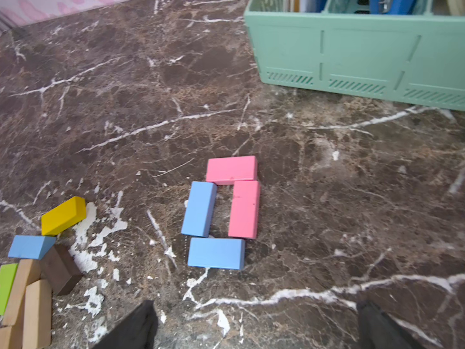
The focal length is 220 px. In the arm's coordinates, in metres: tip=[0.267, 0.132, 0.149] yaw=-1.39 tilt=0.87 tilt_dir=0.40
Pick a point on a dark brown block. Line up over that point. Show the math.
Dark brown block: pixel (63, 274)
Spot straight below the gripper: (290, 296)
Error right in the image ≈ -0.284 m
Error up in the image ≈ 0.019 m
Image right, in the arm's axes = (cos(yaw), sin(yaw)) = (cos(-1.39), sin(-1.39)) = (0.180, -0.984)
Image up, in the arm's axes = (-sin(yaw), cos(yaw)) = (0.984, 0.180)
Move = error right · image right + error up · image up = -0.284 · (0.180, -0.984) + 0.019 · (0.984, 0.180) = (-0.032, 0.283) m
New position = tip + move = (0.267, 0.132) + (-0.032, 0.283) = (0.235, 0.415) m
Length of the move = √((-0.032)² + 0.283²) = 0.285 m
Already lined up (within 0.02 m)? 0.285 ≥ 0.02, so no
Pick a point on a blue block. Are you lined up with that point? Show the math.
Blue block: pixel (211, 252)
Spot straight below the gripper: (290, 296)
Error right in the image ≈ -0.081 m
Error up in the image ≈ 0.040 m
Image right, in the arm's axes = (cos(yaw), sin(yaw)) = (cos(-1.39), sin(-1.39)) = (0.180, -0.984)
Image up, in the arm's axes = (-sin(yaw), cos(yaw)) = (0.984, 0.180)
Move = error right · image right + error up · image up = -0.081 · (0.180, -0.984) + 0.040 · (0.984, 0.180) = (0.025, 0.087) m
New position = tip + move = (0.267, 0.132) + (0.025, 0.087) = (0.292, 0.219) m
Length of the move = √(0.025² + 0.087²) = 0.091 m
Lined up (within 0.02 m)? 0.091 ≥ 0.02, so no
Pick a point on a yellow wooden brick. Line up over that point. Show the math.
Yellow wooden brick: pixel (67, 213)
Spot straight below the gripper: (290, 296)
Error right in the image ≈ -0.303 m
Error up in the image ≈ 0.093 m
Image right, in the arm's axes = (cos(yaw), sin(yaw)) = (cos(-1.39), sin(-1.39)) = (0.180, -0.984)
Image up, in the arm's axes = (-sin(yaw), cos(yaw)) = (0.984, 0.180)
Move = error right · image right + error up · image up = -0.303 · (0.180, -0.984) + 0.093 · (0.984, 0.180) = (0.037, 0.315) m
New position = tip + move = (0.267, 0.132) + (0.037, 0.315) = (0.304, 0.447) m
Length of the move = √(0.037² + 0.315²) = 0.317 m
Already lined up (within 0.02 m)? 0.317 ≥ 0.02, so no
